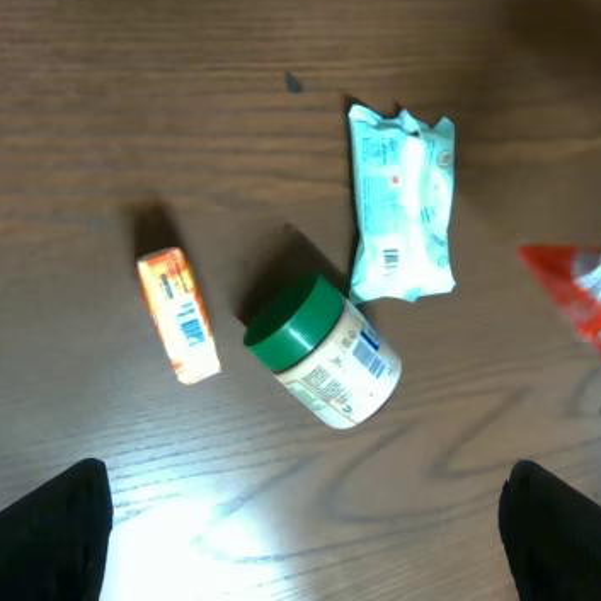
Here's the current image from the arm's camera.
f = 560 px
To pick up the orange box, how wide is it across, in inches?
Answer:
1.1 inches
length the orange box please
[inches]
Answer:
2.9 inches
Tell me the distance from the viewpoint to the green-lidded jar. [inches]
Answer:
12.6 inches
